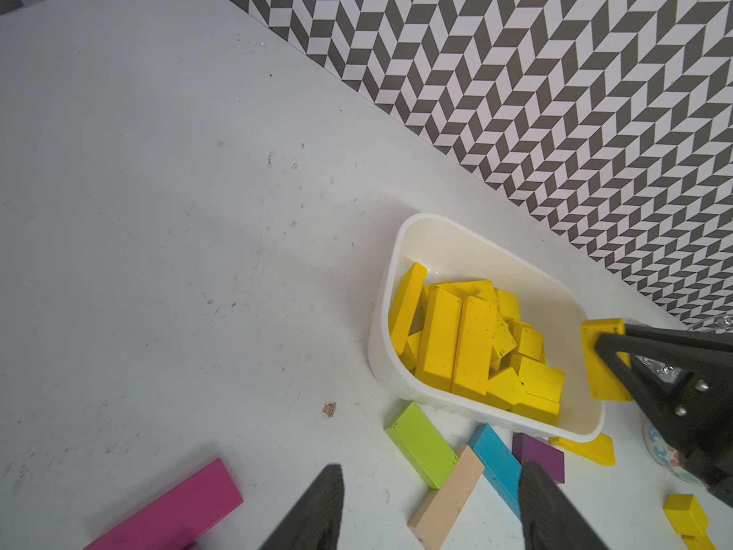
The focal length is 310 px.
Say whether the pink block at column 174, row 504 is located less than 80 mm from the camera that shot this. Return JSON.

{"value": false}

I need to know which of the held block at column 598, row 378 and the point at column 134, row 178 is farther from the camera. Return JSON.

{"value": "point at column 134, row 178"}

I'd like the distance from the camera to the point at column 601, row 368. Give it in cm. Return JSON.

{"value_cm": 21.2}

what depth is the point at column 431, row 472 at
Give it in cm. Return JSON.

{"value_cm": 23.9}

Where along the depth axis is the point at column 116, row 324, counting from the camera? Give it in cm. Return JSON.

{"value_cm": 22.6}

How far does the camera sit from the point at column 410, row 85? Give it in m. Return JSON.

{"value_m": 0.424}

